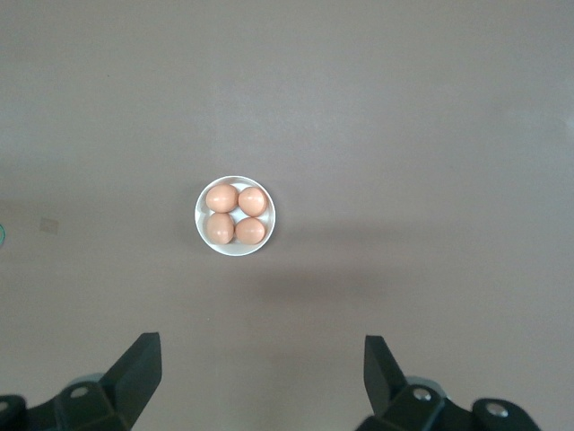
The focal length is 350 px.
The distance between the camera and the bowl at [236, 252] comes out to 52.4 cm.
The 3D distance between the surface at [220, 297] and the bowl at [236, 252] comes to 10.3 cm.
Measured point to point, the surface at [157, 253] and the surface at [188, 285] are 7.4 cm apart.
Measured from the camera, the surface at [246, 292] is 57.5 cm away.
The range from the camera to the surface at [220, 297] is 57.7 cm.
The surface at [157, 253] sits 56.9 cm from the camera.
